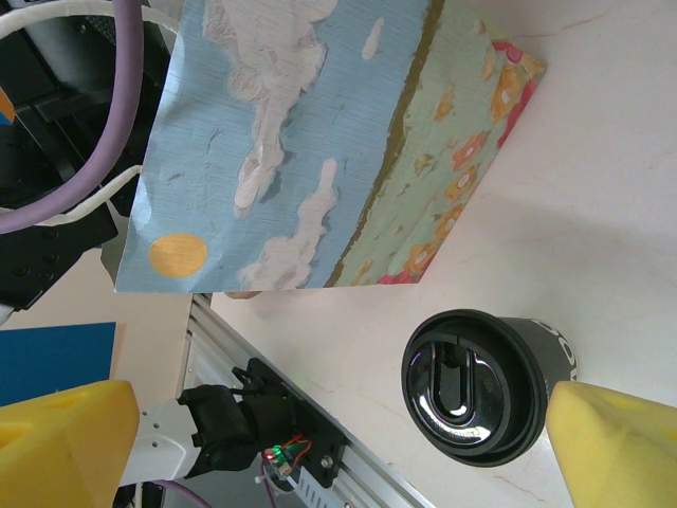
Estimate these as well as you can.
### How far apart, point to point, are the point at 267,471 and the point at 361,200? In cm, please.
around 46 cm

### depth from camera for the point at 543,140
In cm, please.
around 32 cm

### What depth would a depth sensor at the camera report for the point at 424,382? In cm, please.
around 25 cm

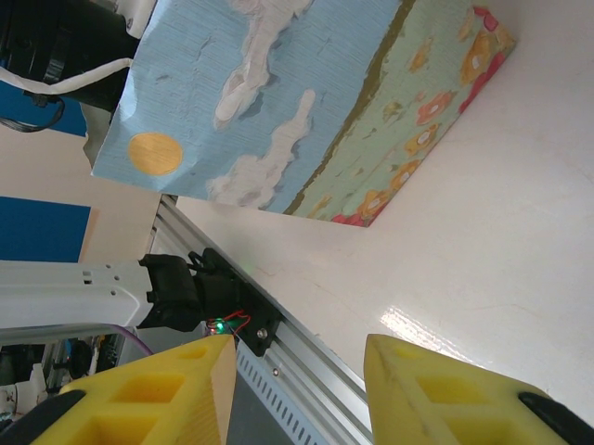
### How far apart, point to point, are the point at 522,301 and the point at 100,69? In cm, please.
around 33 cm

### depth from camera for the point at 285,121
In cm, please.
around 23 cm

### What depth would a depth sensor at the camera report for the point at 208,278? In cm, please.
around 49 cm

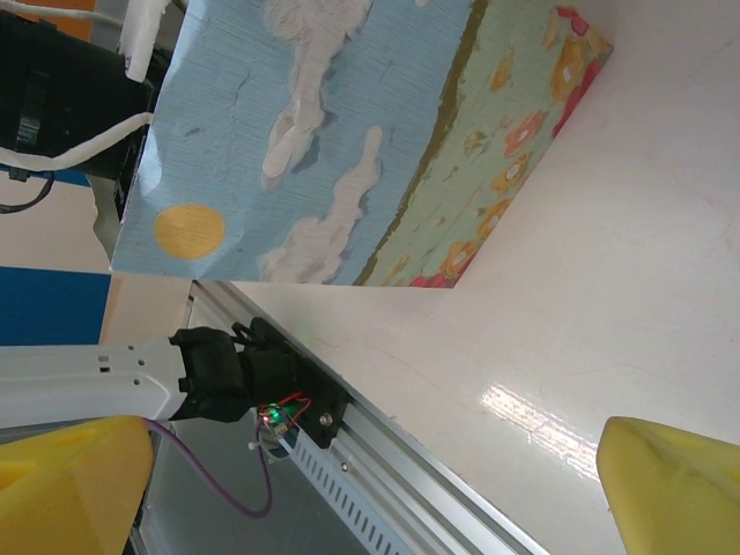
### How far apart, point to point, are the point at 650,139 and the point at 176,433? In cm, please.
around 78 cm

### depth from camera for the point at 74,416
In cm, please.
around 36 cm

### What depth would a depth sensor at the camera report for the point at 709,458? In cm, please.
around 7 cm

